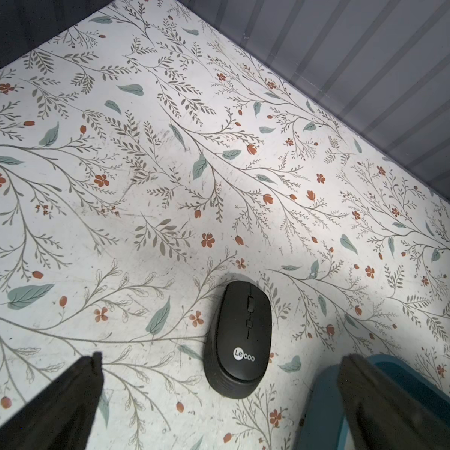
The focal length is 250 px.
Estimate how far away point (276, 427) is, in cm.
23.9
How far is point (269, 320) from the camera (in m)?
0.25
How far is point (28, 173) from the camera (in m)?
0.25
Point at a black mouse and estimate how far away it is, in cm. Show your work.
Position in the image: (236, 357)
Endpoints: (208, 332), (270, 347)
Size in pixels = sqrt((270 - 208)^2 + (347 - 332)^2) = 64 px
Physical size: about 5.9 cm
Depth = focal length * physical size / size in pixels = 250 * 5.9 / 64 = 23.0 cm
